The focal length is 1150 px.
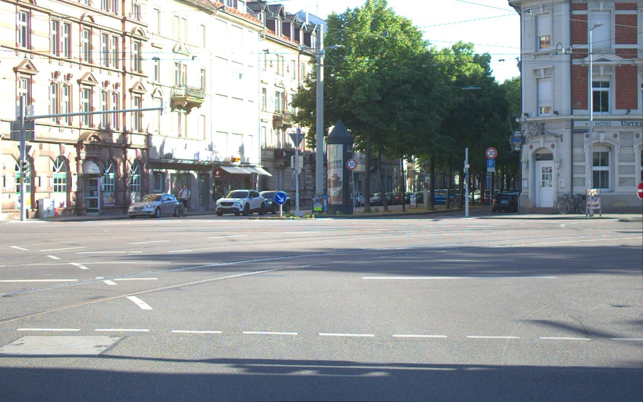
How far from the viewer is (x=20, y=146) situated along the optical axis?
60.4m

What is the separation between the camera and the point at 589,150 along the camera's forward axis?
57538mm

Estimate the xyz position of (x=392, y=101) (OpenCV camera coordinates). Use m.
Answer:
(4.50, -5.85, 70.52)

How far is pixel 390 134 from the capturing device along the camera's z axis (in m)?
74.3

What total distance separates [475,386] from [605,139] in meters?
51.0

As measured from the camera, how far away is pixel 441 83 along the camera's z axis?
69.3 metres

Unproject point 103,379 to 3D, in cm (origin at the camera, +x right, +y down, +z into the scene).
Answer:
(-157, 132, 833)

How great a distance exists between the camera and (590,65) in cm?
5749

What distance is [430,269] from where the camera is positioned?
18828 millimetres

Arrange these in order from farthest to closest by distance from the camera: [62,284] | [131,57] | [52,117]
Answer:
[131,57]
[52,117]
[62,284]

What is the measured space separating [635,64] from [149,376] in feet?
172

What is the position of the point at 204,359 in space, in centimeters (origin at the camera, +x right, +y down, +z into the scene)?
(-93, 131, 932)

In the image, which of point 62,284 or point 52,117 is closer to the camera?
point 62,284

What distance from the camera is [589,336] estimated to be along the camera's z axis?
11.3 m

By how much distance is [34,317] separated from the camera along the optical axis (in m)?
11.9

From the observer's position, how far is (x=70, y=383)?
8.17 metres

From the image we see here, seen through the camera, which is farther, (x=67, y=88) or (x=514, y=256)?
(x=67, y=88)

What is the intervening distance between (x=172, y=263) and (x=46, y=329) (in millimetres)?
8590

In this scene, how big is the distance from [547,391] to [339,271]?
979cm

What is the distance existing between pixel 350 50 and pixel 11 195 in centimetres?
2259

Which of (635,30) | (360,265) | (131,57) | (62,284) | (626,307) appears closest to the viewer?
(626,307)

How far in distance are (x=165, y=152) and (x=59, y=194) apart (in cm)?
1412
